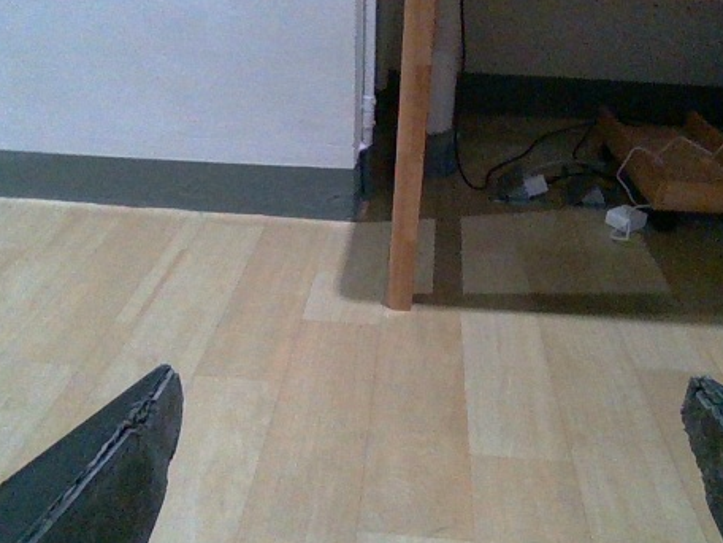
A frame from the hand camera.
> Give me the range from the camera to the surface at (457, 370). Give it in inches.
35
> In this picture, how far from the camera is the surface at (413, 448) in inches?
30
> camera distance: the surface at (325, 415) less than the surface at (490, 251)? Return a boolean.
True
> How far back from the lens is the surface at (608, 146) in inches?
58
> From the camera, how far is the surface at (343, 157) in inches?
45
> In this picture, how far from the camera is the surface at (527, 329) in inches?
38
